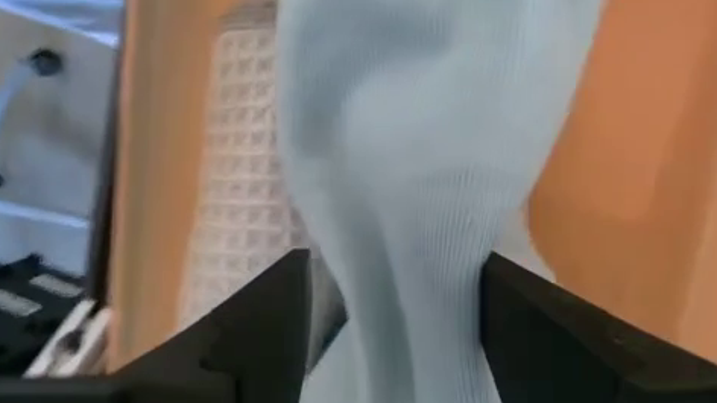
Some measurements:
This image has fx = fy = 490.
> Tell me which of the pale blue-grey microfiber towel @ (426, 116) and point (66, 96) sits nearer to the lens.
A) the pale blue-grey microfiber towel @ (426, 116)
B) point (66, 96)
A
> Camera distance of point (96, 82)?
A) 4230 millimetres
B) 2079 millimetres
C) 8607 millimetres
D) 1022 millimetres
D
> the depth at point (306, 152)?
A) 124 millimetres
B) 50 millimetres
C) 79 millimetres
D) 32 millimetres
A
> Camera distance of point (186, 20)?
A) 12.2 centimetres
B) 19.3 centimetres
B
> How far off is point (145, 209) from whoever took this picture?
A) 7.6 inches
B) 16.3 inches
A
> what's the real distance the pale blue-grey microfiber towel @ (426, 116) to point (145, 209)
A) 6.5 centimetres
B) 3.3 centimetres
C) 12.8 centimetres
C
